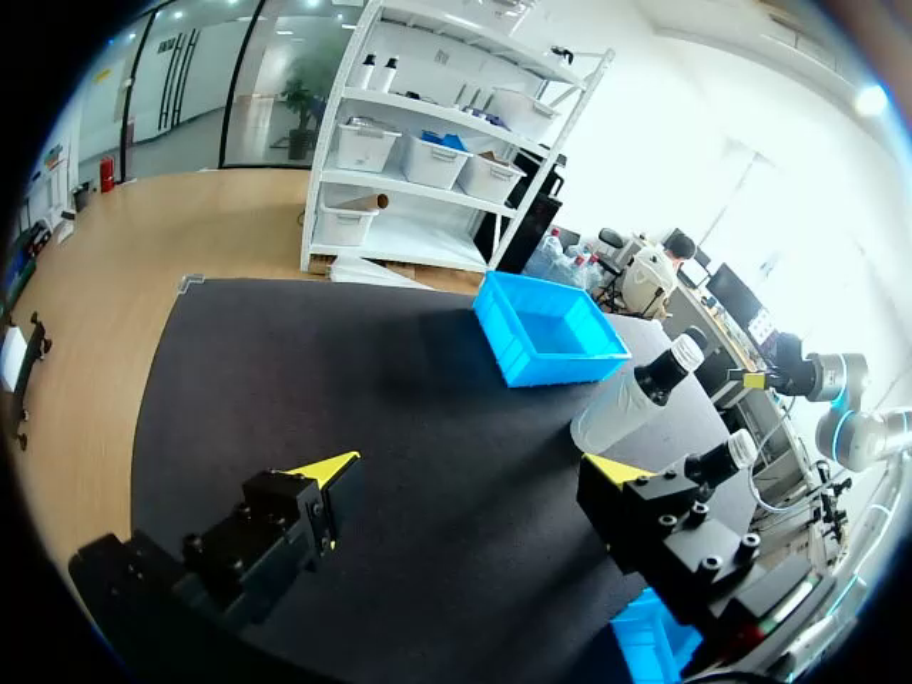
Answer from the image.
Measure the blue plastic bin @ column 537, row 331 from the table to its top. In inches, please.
As it sits, the blue plastic bin @ column 537, row 331 is 2.9 inches tall.
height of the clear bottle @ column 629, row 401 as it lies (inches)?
The clear bottle @ column 629, row 401 stands 7.6 inches high.
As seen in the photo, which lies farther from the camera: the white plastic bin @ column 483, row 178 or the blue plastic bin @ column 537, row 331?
Checking the white plastic bin @ column 483, row 178 against the blue plastic bin @ column 537, row 331, the farther from the camera turns out to be the white plastic bin.
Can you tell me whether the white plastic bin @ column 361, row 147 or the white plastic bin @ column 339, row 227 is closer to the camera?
The white plastic bin @ column 361, row 147 and the white plastic bin @ column 339, row 227 differ in depth, and the closer of them is the white plastic bin @ column 361, row 147.
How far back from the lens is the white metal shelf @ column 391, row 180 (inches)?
The white metal shelf @ column 391, row 180 has a depth from the camera of 47.9 inches.
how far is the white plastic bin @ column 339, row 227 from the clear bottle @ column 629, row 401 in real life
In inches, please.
The distance of the clear bottle @ column 629, row 401 from the white plastic bin @ column 339, row 227 is about 58.5 inches.
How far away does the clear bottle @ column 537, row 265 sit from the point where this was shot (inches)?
The distance between the camera and the clear bottle @ column 537, row 265 comes out to 84.9 inches.
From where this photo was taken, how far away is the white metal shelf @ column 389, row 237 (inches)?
The estimated depth of the white metal shelf @ column 389, row 237 from the camera is 65.0 inches.
